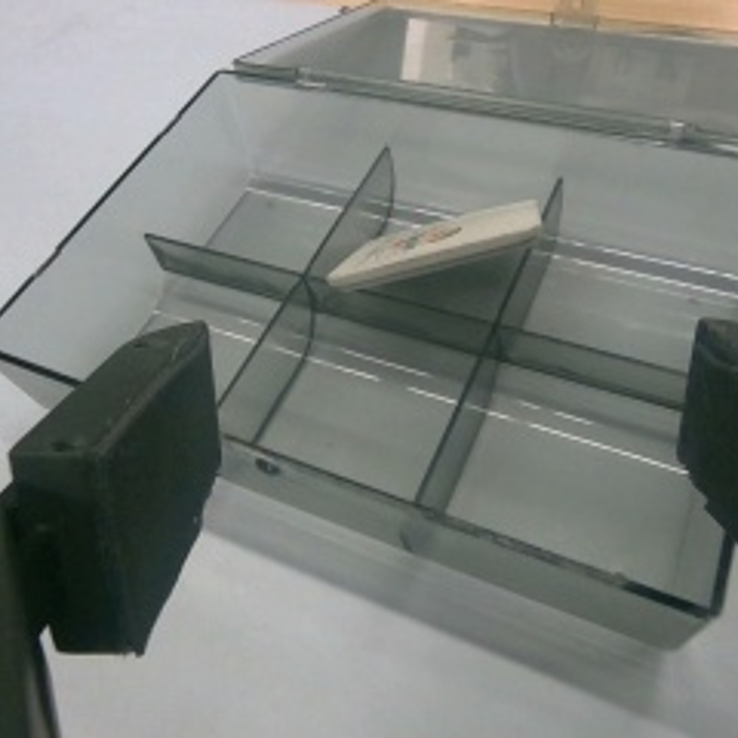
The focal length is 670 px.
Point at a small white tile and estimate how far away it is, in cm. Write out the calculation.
Position in the image: (438, 241)
Edge pixels: (326, 278), (539, 219)
Apparent size = √((539 - 326)² + (278 - 219)²) = 221 px
Real size ≈ 5.7 cm
Depth = focal length × real size / apparent size = 670 × 5.7 / 221 = 17.3 cm
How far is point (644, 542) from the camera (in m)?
0.163
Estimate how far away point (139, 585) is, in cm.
7.3
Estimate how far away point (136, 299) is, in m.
0.218
